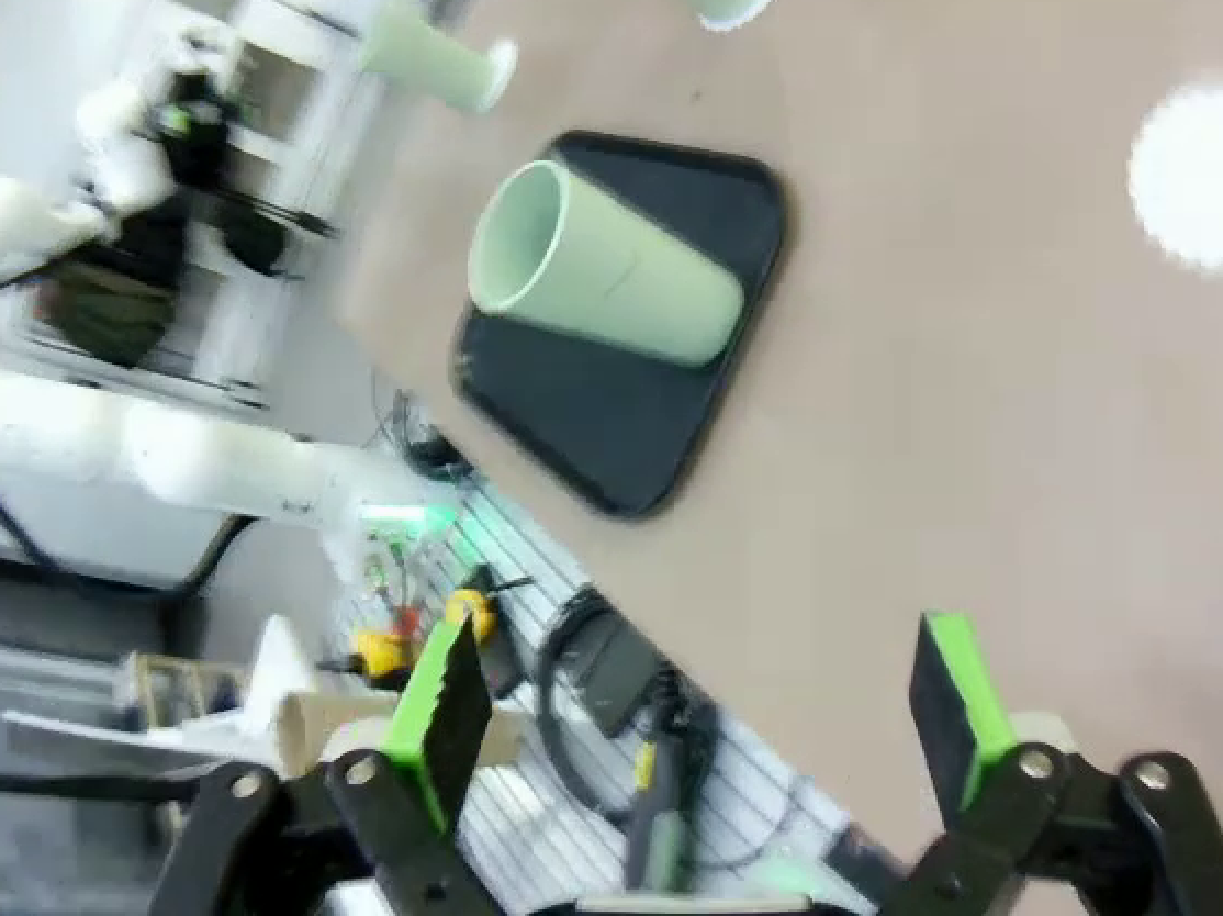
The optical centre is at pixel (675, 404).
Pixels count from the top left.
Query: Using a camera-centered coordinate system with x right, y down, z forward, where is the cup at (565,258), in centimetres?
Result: (-5.7, -7.8, 39.8)
